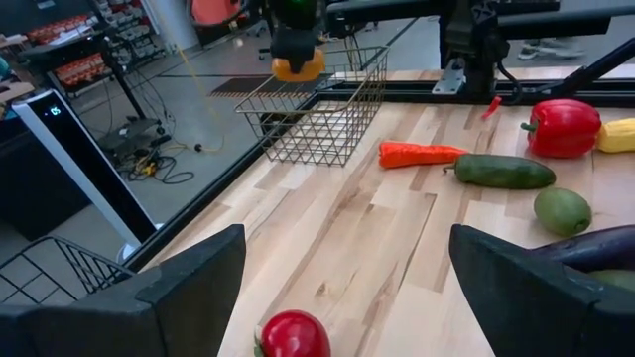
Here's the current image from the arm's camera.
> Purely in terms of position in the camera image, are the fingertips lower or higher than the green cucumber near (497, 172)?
lower
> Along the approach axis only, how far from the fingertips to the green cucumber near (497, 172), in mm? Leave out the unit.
318
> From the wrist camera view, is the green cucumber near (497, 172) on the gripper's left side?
no
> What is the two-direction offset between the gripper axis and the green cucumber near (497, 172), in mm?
230 to the right / 81 down
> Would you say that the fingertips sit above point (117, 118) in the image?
no
